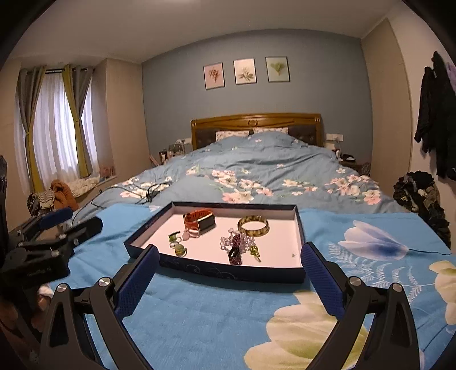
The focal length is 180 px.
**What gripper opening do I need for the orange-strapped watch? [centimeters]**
6.3cm

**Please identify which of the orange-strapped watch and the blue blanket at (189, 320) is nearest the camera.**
The blue blanket

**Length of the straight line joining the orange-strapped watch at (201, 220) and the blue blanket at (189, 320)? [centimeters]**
20.3cm

